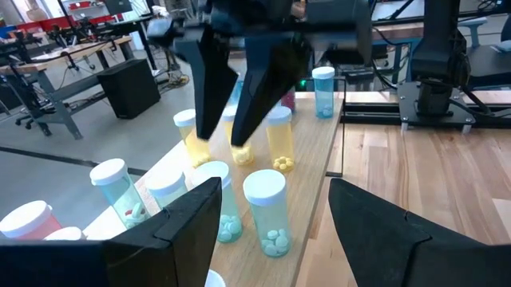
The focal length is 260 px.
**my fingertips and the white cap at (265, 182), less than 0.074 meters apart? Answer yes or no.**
yes

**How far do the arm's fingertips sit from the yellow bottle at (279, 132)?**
13.5 centimeters

